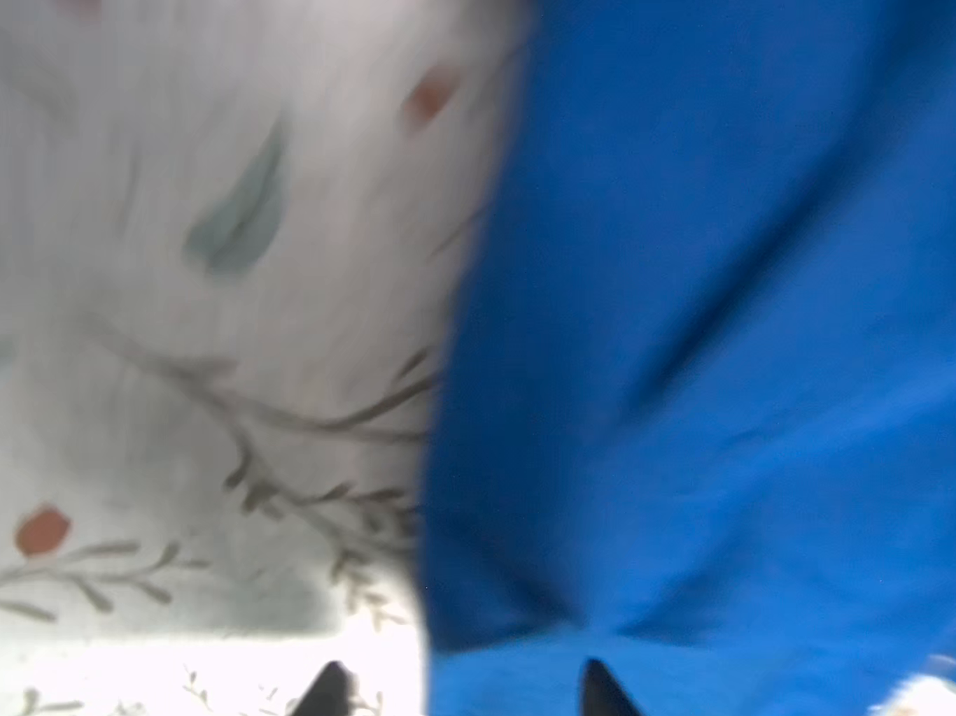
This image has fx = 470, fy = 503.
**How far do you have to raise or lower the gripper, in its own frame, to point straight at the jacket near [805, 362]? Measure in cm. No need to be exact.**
6 centimeters up.

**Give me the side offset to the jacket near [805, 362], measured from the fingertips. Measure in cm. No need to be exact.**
6 centimeters right.

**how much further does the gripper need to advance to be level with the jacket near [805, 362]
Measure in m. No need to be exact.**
0.02 meters.

